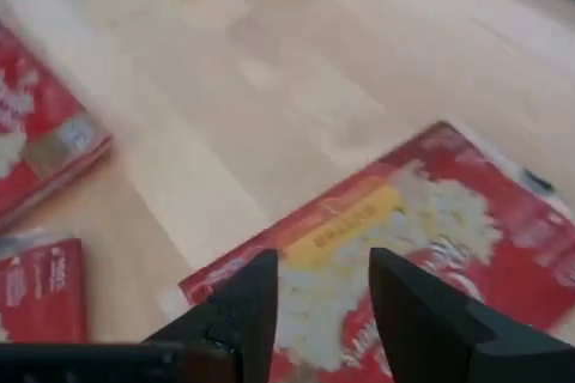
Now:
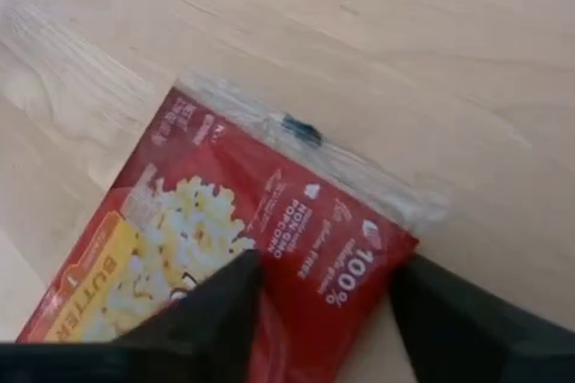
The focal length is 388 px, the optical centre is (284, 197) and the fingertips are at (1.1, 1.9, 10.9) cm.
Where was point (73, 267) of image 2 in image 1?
[333, 200]
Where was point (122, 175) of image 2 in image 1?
[387, 157]
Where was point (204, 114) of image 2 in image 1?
[467, 146]
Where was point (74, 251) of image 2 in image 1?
[333, 190]
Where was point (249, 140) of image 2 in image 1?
[502, 173]
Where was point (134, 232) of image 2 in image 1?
[398, 197]
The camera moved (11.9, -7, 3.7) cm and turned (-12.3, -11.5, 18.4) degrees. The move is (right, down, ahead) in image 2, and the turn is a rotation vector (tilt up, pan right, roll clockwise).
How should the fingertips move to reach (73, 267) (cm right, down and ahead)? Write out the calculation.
Match in image 1: (333, 200)
Lens distortion: small
With the camera's turn undone = (333, 200) rotated by (12.3, 11.5, -18.4) degrees = (401, 85)
Parallax in x = 401 - 73 = 328 px
Pixels from centre = 401 - 284 = 117 px
Depth = (focal length * move right - pixels from centre * move ahead) / parallax = (388 * 11.9 - 117 * 3.7) / 328 = (4617.2 - 432.9) / 328 = 4184.3 / 328 = 12.8 cm
Right of the camera = (x - centre x) * depth / focal length = (73 - 284) * 12.8 / 388 = -7.0 cm
Down from the camera = (y - centre y) * depth / focal length = (267 - 197) * 12.8 / 388 = 2.3 cm
Offset = (right, down, depth) - fingertips = (-7.0, 2.3, 12.8) - (1.1, 1.9, 10.9) = (-8.1, 0.4, 1.9) cm
Between the fingers? no
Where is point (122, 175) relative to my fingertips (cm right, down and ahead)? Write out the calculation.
Match in image 1: (387, 157)
Lens distortion: small
With the camera's turn undone = (387, 157) rotated by (12.3, 11.5, -18.4) degrees = (449, 15)
Parallax in x = 449 - 122 = 327 px
Pixels from centre = 449 - 284 = 165 px
Depth = (focal length * move right - pixels from centre * move ahead) / parallax = (388 * 11.9 - 165 * 3.7) / 327 = (4617.2 - 610.5) / 327 = 4006.7 / 327 = 12.3 cm
Right of the camera = (x - centre x) * depth / focal length = (122 - 284) * 12.3 / 388 = -5.1 cm
Down from the camera = (y - centre y) * depth / focal length = (175 - 197) * 12.3 / 388 = -0.7 cm
Offset = (right, down, depth) - fingertips = (-5.1, -0.7, 12.3) - (1.1, 1.9, 10.9) = (-6.2, -2.6, 1.4) cm
Between the fingers? no
